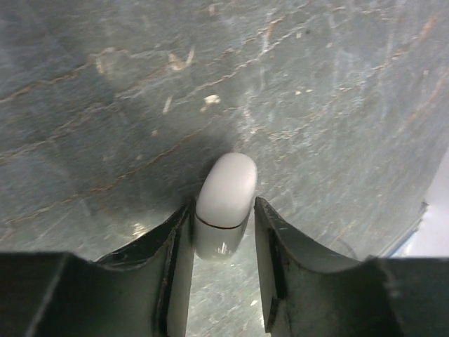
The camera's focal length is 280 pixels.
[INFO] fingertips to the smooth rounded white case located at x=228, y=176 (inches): 1.0
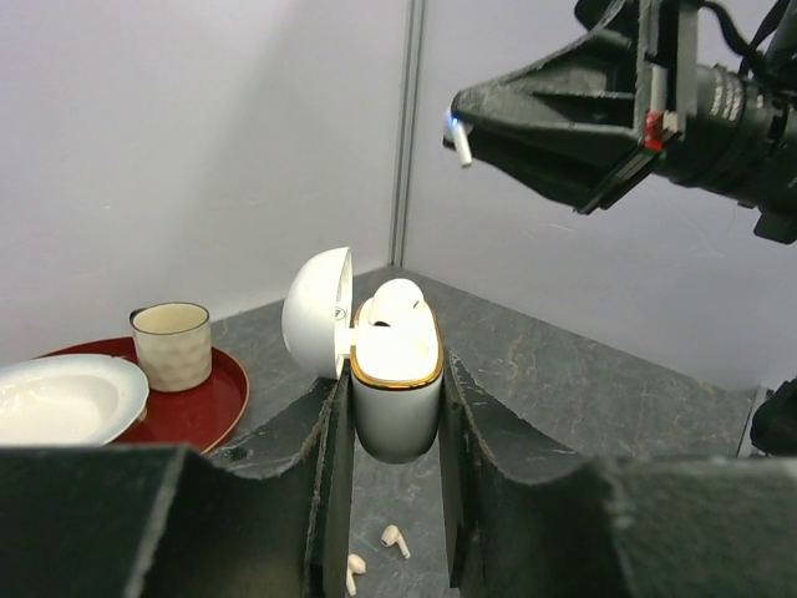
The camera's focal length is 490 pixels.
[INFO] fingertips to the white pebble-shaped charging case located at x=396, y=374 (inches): 1.2
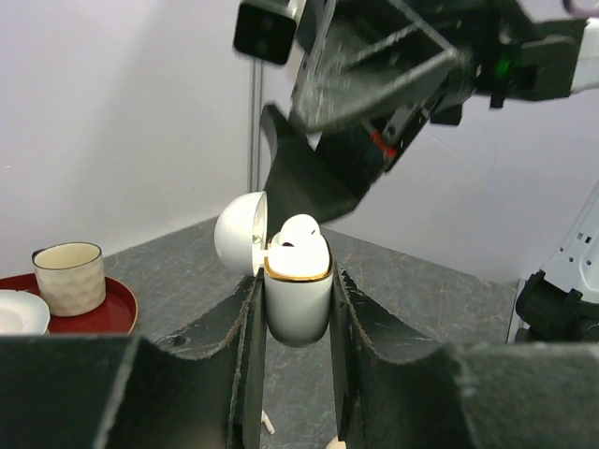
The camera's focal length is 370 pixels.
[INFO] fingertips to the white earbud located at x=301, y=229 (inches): 0.8
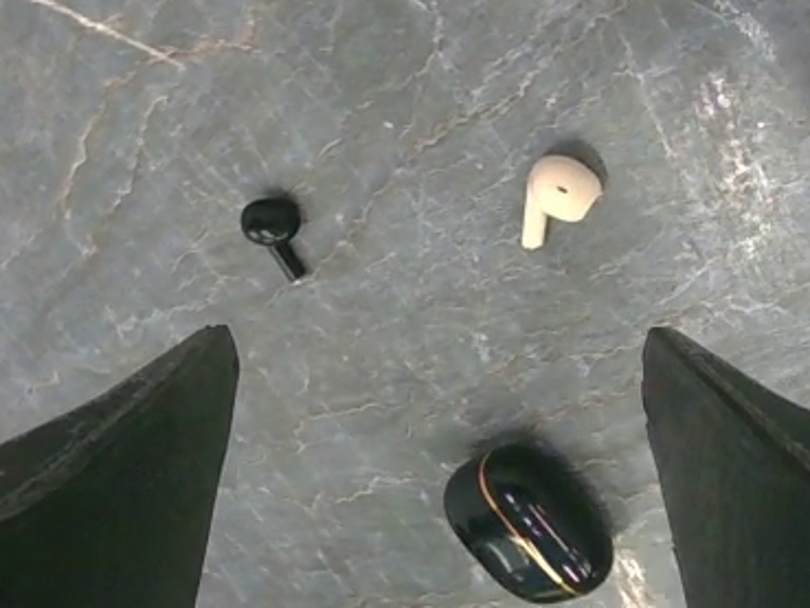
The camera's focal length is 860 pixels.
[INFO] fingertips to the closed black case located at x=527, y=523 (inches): 5.1
